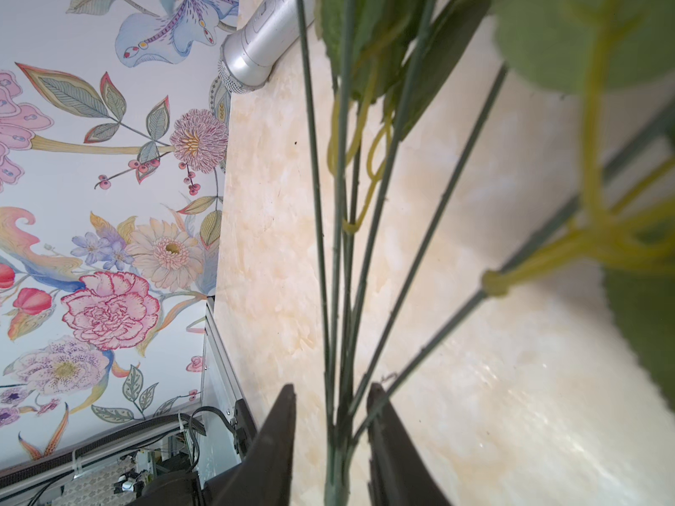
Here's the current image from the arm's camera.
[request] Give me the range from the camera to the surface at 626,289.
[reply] It's roughly 3.6in from the lens.
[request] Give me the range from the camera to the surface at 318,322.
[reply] It's roughly 9.5in from the lens.
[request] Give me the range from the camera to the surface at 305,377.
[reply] It's roughly 10.4in from the lens.
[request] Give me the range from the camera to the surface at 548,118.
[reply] It's roughly 4.1in from the lens.
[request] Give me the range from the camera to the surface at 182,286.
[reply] It's roughly 21.1in from the lens.
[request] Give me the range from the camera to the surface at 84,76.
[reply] It's roughly 13.2in from the lens.
